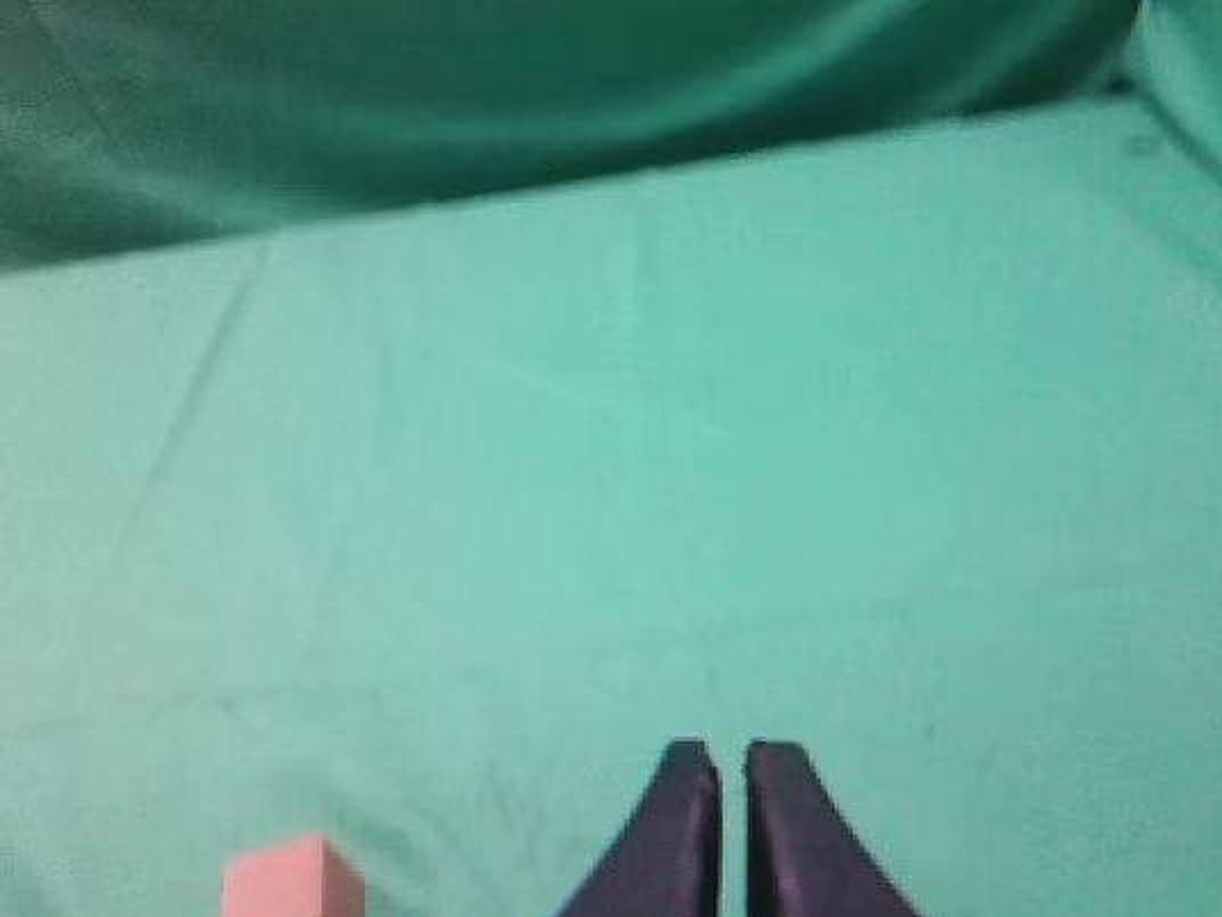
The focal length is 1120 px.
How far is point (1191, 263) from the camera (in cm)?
48.0
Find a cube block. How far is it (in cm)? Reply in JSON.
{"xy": [292, 906], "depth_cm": 31.8}
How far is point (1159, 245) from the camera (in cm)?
49.2
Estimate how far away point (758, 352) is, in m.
0.494
